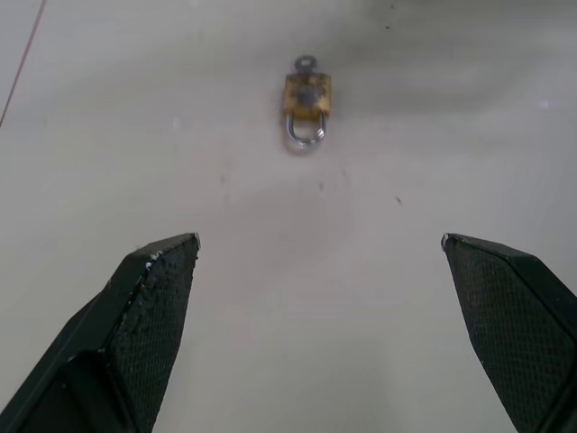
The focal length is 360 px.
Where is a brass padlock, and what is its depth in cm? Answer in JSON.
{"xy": [307, 87], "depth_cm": 16.9}
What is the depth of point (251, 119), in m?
0.17
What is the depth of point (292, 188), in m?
0.15
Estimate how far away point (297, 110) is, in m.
0.17
